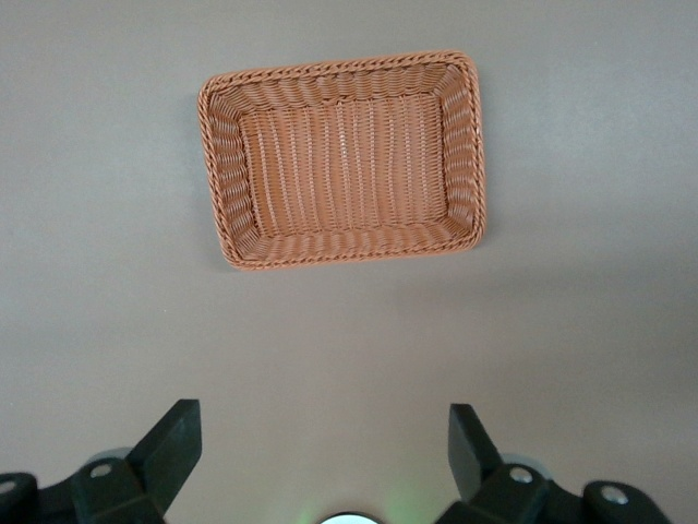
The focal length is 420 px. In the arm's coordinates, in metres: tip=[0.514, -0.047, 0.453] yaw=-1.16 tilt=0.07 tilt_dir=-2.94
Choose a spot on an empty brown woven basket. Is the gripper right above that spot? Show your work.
Empty brown woven basket: at (343, 253)
Spot straight below the gripper: (350, 260)
Error right in the picture ~ -0.008 m
Error up in the picture ~ 0.017 m
Picture right, in the arm's axes = (cos(yaw), sin(yaw)) = (cos(-1.16), sin(-1.16)) = (0.399, -0.917)
Picture up, in the arm's axes = (-sin(yaw), cos(yaw)) = (0.917, 0.399)
Move = error right * picture right + error up * picture up = -0.008 * (0.399, -0.917) + 0.017 * (0.917, 0.399) = (0.012, 0.014) m
Target = tip + move = (0.514, -0.047) + (0.012, 0.014) = (0.526, -0.033) m
Length of the move = sqrt(0.012**2 + 0.014**2) = 0.018 m
Lined up (within 0.02 m)? 0.018 < 0.02, so yes
